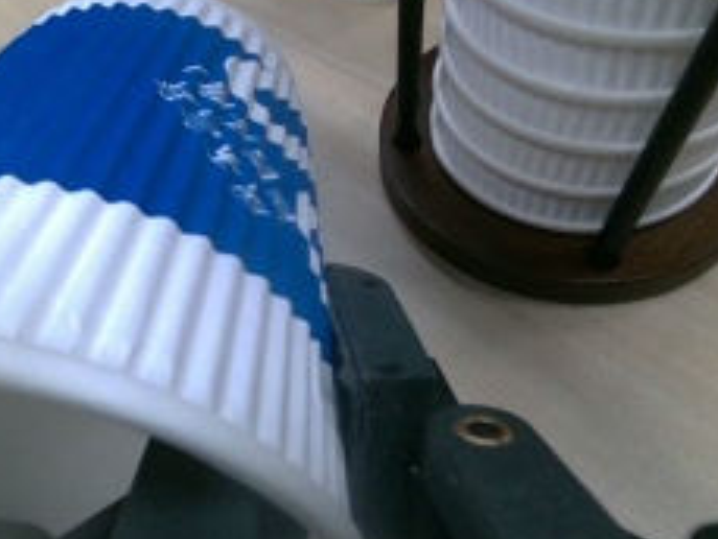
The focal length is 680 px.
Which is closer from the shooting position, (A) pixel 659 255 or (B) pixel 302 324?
(B) pixel 302 324

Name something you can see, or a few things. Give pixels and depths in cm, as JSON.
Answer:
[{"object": "cup", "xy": [51, 311], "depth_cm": 5.7}]

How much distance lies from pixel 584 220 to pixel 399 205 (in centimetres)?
5.0

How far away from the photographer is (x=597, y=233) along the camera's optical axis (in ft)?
0.63

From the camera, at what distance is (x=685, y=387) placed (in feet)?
0.60

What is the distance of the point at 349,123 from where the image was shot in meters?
0.23

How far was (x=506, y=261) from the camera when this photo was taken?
190 mm

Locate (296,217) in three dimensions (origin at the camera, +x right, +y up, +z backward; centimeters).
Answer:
(-0.9, 0.7, -9.3)

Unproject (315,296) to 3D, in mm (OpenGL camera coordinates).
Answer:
(-6, -3, -90)

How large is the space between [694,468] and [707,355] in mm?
31

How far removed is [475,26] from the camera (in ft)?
0.53

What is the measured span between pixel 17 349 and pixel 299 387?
3.1cm

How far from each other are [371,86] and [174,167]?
0.18 m

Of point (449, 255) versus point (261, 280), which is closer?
point (261, 280)

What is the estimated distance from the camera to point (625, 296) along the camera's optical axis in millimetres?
191

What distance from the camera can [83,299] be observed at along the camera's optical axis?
0.06 m

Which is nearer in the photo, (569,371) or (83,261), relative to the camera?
(83,261)

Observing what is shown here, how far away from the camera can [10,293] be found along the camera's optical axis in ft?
0.19
